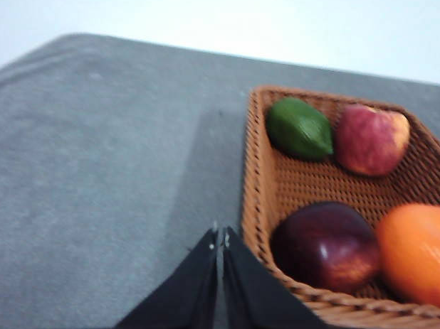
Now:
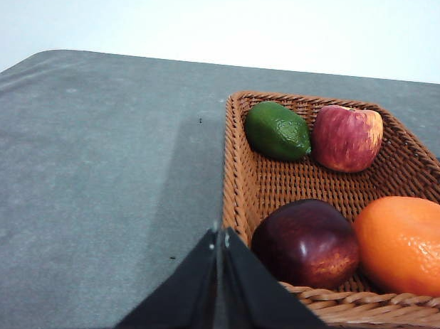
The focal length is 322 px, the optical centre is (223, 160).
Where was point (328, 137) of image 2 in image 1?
[352, 138]
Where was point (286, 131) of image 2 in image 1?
[309, 130]
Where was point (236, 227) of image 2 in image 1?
[257, 225]
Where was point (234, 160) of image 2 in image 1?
[256, 157]
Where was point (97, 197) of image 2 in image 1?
[117, 183]
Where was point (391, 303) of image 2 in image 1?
[412, 314]
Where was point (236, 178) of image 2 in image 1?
[257, 175]
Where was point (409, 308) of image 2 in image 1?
[430, 320]
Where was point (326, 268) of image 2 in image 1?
[346, 273]
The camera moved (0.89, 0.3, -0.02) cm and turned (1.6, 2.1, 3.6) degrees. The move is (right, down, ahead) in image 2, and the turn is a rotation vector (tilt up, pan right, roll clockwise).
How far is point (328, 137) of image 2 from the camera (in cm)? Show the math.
Match in image 1: (352, 138)
Lens distortion: small
Corrected for the turn = (352, 138) rotated by (-1.6, -2.1, -3.6) degrees = (337, 140)
Parallax in x = 337 - 328 = 9 px, too small to triangulate
Depth ≈ 33.4 cm
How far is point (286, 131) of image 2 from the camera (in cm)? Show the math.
Match in image 1: (309, 130)
Lens distortion: small
Corrected for the turn = (309, 130) rotated by (-1.6, -2.1, -3.6) degrees = (295, 134)
Parallax in x = 295 - 286 = 9 px, too small to triangulate
Depth ≈ 34.4 cm
